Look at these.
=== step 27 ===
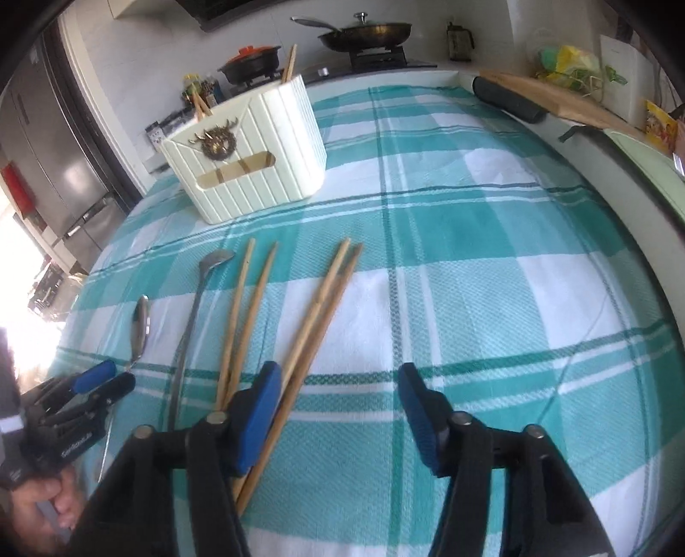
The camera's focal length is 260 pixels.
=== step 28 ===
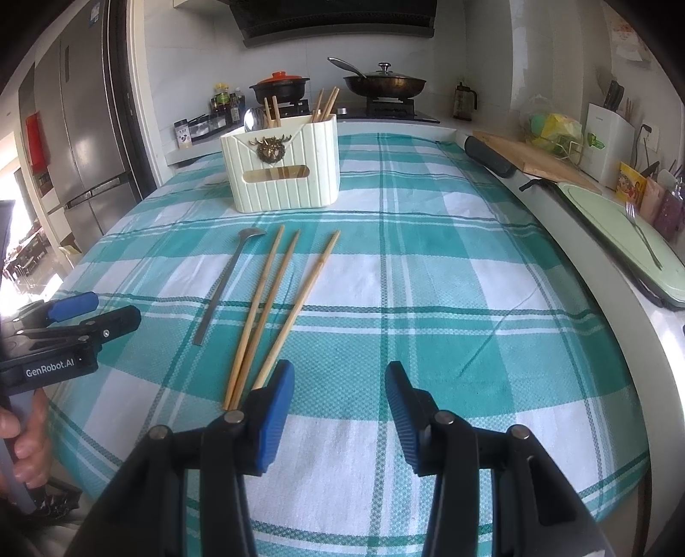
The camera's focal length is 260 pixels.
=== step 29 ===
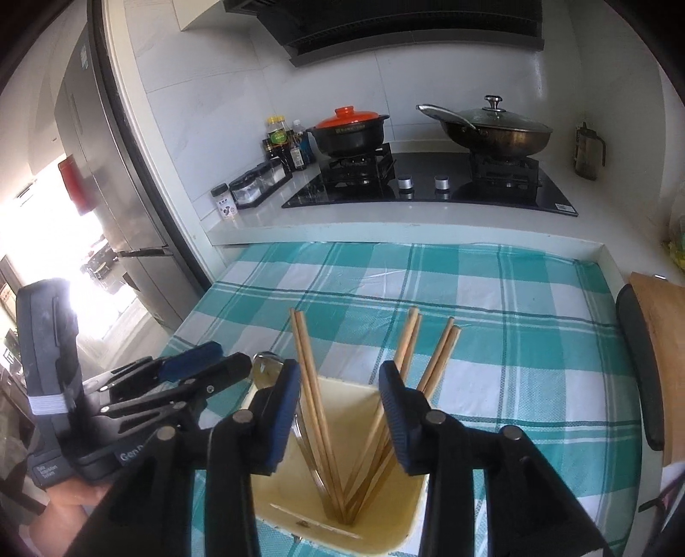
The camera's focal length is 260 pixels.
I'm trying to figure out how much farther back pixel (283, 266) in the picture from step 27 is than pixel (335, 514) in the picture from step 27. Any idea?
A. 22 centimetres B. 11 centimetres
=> B.
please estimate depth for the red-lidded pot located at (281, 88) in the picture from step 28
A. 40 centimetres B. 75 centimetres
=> B.
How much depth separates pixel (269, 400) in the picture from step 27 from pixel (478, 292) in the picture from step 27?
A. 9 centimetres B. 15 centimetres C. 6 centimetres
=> C.
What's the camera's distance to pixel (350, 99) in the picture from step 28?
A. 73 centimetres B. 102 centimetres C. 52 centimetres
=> B.
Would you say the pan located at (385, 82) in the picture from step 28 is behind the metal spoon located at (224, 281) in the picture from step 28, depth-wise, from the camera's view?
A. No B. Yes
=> B.
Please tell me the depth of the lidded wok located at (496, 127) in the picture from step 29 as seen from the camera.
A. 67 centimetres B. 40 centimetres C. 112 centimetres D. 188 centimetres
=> B.
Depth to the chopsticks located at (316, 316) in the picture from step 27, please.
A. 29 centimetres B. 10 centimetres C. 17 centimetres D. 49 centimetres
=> C.
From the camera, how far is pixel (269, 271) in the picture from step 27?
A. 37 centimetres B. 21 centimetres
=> B.
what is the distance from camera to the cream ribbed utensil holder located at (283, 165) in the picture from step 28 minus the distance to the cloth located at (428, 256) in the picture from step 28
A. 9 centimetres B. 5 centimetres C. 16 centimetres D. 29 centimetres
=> B.
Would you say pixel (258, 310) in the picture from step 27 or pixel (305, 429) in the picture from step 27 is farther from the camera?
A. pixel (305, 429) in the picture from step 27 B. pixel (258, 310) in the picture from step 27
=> B.
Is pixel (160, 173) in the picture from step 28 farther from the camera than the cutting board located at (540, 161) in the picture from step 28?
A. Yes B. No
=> A.
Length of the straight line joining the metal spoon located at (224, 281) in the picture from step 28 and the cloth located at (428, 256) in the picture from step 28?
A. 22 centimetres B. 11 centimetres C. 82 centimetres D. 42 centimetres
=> A.
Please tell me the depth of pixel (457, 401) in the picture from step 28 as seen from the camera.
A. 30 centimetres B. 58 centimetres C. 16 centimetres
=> C.
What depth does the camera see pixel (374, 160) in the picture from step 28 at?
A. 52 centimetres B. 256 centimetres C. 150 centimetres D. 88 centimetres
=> A.
